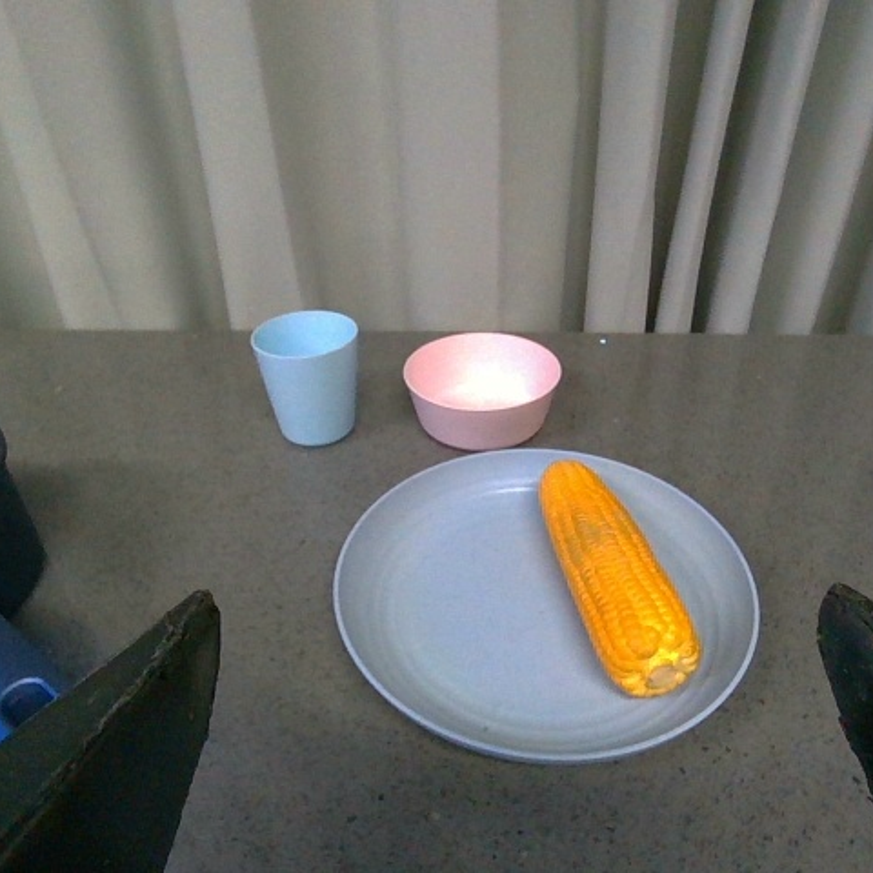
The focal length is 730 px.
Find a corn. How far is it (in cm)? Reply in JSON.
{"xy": [635, 619], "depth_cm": 33.9}
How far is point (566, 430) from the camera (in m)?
0.567
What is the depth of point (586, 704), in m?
0.350
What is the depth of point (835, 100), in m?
0.591
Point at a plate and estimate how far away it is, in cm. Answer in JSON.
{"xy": [459, 622], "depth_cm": 39.6}
